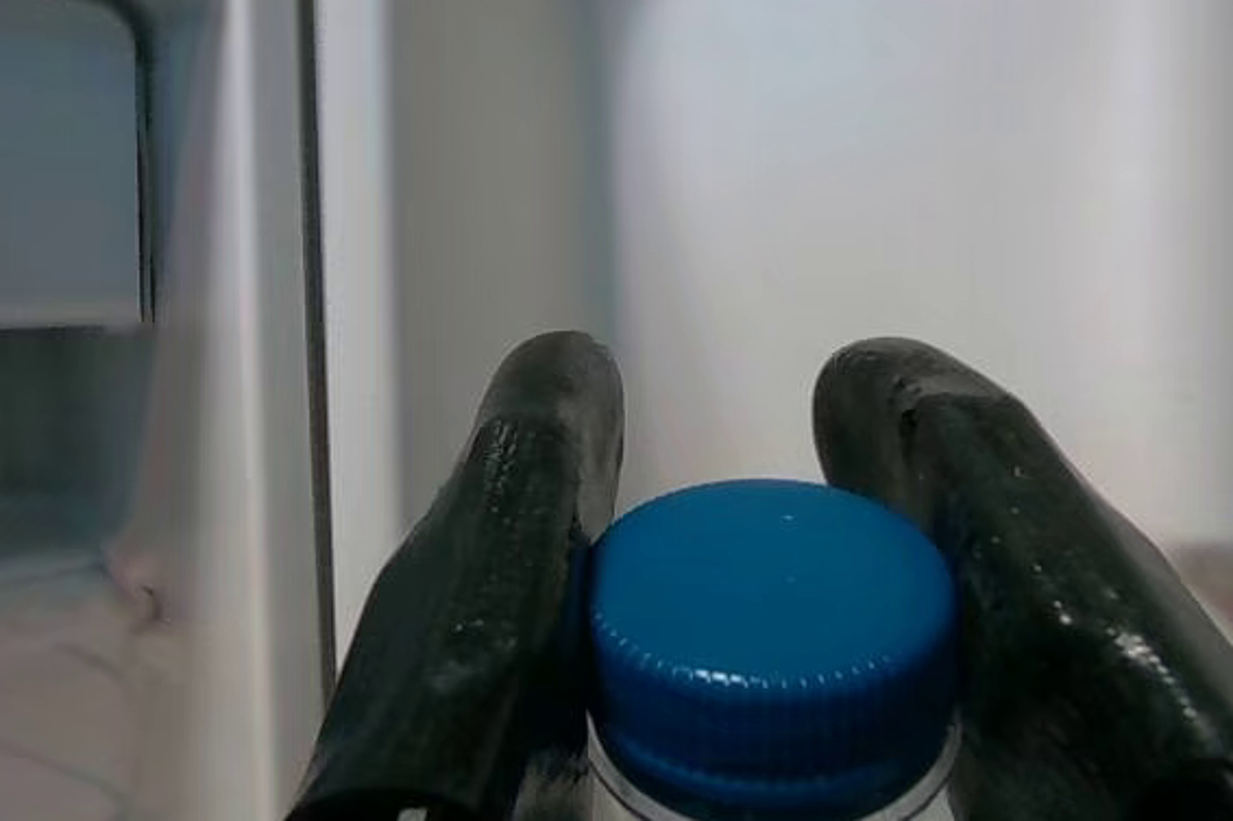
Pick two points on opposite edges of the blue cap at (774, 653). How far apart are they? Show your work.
True span: about 2.5 cm
Edge pixels: (593, 653), (955, 653)
Span in the image = 955 - 593 = 362 px
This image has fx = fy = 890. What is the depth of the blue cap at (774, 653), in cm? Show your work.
Distance = focal length * true span / span in the image = 890 * 2.5 / 362 = 6.1 cm
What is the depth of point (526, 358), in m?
0.094
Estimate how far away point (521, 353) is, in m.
0.096
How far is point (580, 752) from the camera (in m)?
0.062
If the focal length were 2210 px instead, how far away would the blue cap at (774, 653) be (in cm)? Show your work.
Distance = focal length * true span / span in the image = 2210 * 2.5 / 362 = 15.3 cm
